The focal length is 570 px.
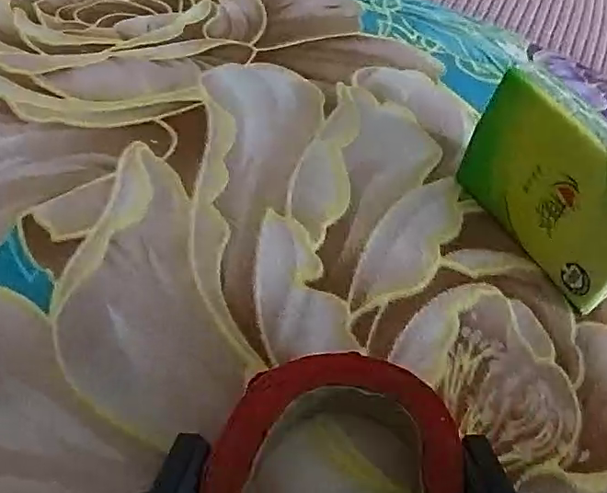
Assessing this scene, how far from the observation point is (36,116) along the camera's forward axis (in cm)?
17.0

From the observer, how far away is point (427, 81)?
0.21 m

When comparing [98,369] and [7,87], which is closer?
[98,369]

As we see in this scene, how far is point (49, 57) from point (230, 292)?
0.13m

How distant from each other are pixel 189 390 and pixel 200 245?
0.04m

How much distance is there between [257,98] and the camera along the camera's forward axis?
0.622 feet

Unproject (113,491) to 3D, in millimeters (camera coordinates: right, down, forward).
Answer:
(-41, 51, 107)

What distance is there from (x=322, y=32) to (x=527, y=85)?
108 mm

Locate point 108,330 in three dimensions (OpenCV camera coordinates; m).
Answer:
(-0.046, 0.019, 0.128)

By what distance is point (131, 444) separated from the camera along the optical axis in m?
0.11

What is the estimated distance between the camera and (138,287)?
0.447 feet

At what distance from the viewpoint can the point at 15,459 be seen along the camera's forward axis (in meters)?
0.11

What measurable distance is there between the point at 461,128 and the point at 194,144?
96mm

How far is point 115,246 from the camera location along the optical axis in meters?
0.14

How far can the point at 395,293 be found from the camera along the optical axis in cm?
14.7

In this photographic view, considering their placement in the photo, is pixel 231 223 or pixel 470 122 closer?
pixel 231 223

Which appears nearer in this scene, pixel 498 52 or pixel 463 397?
pixel 463 397

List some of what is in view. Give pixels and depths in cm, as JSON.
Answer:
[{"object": "green tissue pack", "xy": [567, 183], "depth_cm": 14.5}]
